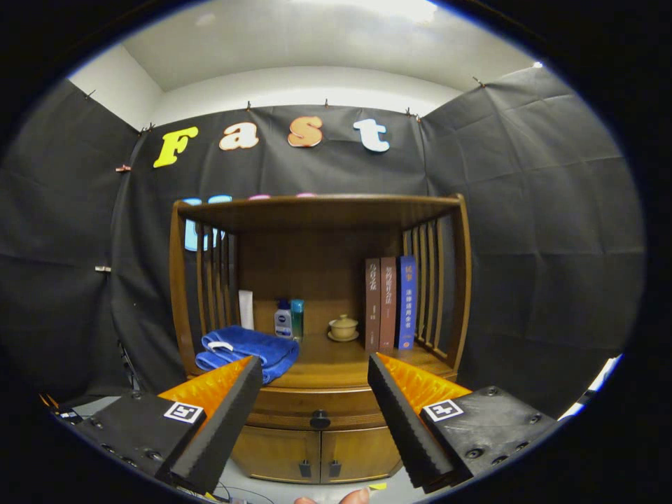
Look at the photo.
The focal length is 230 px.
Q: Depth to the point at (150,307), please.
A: 91.3 cm
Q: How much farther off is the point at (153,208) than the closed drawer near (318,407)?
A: 63.9 cm
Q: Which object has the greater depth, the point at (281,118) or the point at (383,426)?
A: the point at (281,118)
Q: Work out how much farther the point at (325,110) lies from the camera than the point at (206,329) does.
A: 79.9 cm
